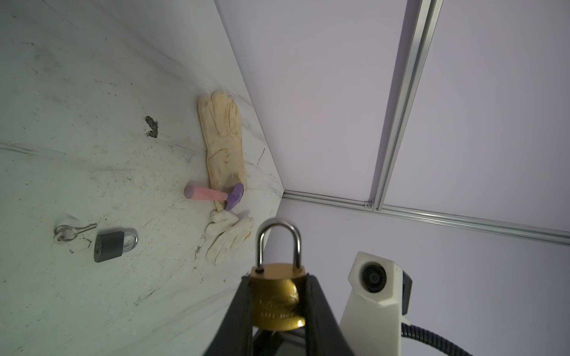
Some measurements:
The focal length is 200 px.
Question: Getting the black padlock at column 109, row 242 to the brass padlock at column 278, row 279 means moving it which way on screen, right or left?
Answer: right

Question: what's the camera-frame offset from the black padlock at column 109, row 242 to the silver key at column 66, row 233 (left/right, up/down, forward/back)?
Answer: 0.023 metres left / 0.021 metres up / 0.032 metres back

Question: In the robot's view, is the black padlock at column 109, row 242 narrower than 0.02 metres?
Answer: no

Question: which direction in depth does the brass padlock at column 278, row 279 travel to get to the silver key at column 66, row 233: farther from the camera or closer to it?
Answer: farther

